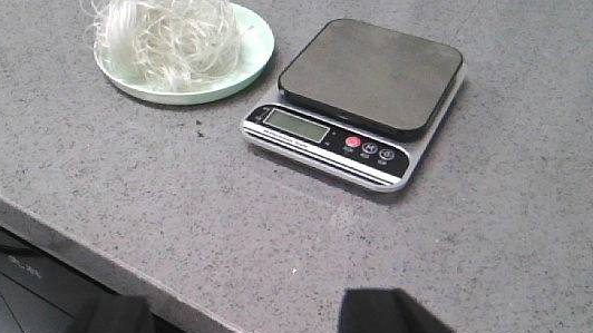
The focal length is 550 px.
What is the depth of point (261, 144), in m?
0.46
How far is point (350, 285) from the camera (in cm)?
38.2
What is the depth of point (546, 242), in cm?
40.8
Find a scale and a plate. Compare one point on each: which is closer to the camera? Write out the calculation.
Scale: at (356, 109), depth ~ 46.1 cm
Plate: at (256, 35), depth ~ 58.8 cm
Depths: 46.1 < 58.8
Closer to the camera: scale
